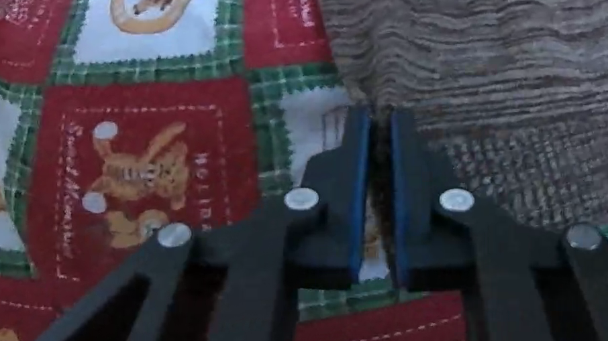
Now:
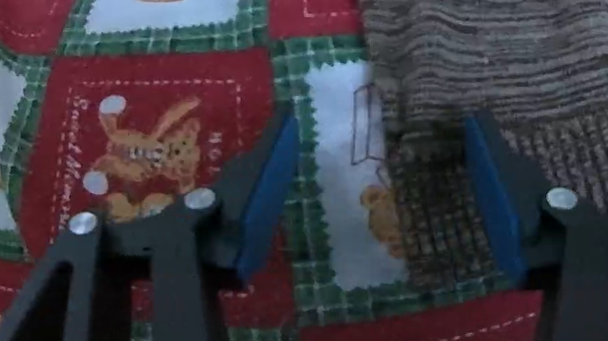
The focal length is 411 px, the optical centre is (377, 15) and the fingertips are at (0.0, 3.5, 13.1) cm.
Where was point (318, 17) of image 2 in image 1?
[288, 47]
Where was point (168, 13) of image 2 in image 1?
[151, 45]
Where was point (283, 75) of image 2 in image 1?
[259, 101]
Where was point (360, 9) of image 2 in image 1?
[327, 39]
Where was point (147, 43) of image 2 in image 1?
[133, 73]
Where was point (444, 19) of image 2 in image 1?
[402, 36]
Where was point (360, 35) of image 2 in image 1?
[328, 61]
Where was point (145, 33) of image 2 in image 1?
[131, 63]
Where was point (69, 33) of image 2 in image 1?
[58, 63]
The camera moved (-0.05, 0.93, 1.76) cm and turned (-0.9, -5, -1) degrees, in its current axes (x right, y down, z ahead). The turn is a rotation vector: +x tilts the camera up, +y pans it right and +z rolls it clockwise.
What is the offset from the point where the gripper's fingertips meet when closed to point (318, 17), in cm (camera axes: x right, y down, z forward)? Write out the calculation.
Same point in image 1: (288, 47)
Lens distortion: small
Corrected for the turn = (288, 47) rotated by (0.9, 5, 1) degrees = (325, 39)
Shift in y = 39 - 17 = 22 px
Pixels from centre = 39 - 15 = 24 px
Depth = (focal length * move down - pixels from centre * move ahead) / shift = (411 * 0.93 - 24 * 1.76) / 22 = (382.23 - 42.24) / 22 = 339.99 / 22 = 15.5 cm
Right of the camera = (x - centre x) * depth / focal length = (318 - 377) * 15.5 / 411 = -2.2 cm
Down from the camera = (y - centre y) * depth / focal length = (17 - 15) * 15.5 / 411 = 0.1 cm
From the fingertips = (right, down, depth) - fingertips = (-2.2, 0.1, 15.5) - (0.0, 3.5, 13.1) = (-2.2, -3.4, 2.4) cm
Is that point where the fingertips would close? no
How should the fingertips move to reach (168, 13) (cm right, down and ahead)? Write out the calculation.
Same point in image 1: (151, 45)
Lens distortion: too large to triangulate
Estimated depth ~ 14.8 cm
Right of the camera ~ -8.3 cm
Down from the camera ~ -0.1 cm
From the fingertips = (right, down, depth) - fingertips = (-8.3, -0.1, 14.8) - (0.0, 3.5, 13.1) = (-8.3, -3.6, 1.7) cm
Is that point where the fingertips would close? no
